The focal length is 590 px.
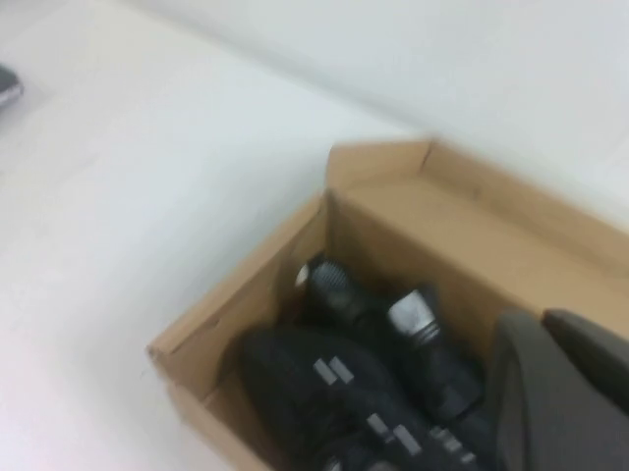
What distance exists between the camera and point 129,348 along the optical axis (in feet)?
1.95

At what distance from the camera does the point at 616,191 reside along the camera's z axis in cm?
62.6

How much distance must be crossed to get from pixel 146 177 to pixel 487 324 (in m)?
0.46

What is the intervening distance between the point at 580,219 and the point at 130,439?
477 millimetres

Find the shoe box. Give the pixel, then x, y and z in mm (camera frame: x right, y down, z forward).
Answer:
[247, 293], at (-49, 43, 488)

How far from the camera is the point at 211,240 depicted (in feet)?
2.21

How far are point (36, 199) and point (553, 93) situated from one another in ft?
1.97

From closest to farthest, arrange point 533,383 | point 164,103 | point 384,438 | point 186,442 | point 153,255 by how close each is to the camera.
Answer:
point 533,383 → point 384,438 → point 186,442 → point 153,255 → point 164,103

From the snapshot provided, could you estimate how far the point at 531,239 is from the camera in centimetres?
59.7

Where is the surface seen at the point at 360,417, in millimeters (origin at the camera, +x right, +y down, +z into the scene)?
(40, 130, 437)

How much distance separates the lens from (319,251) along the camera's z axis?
540 mm

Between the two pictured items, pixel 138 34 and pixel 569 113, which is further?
pixel 138 34

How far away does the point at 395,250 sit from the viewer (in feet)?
1.67

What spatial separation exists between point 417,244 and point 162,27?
2.147 ft

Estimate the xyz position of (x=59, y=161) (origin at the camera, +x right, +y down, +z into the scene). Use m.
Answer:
(-0.320, -0.105, 0.773)

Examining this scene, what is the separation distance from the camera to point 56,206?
2.370ft

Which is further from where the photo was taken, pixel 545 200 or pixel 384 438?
pixel 545 200

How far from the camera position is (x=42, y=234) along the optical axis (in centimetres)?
69.8
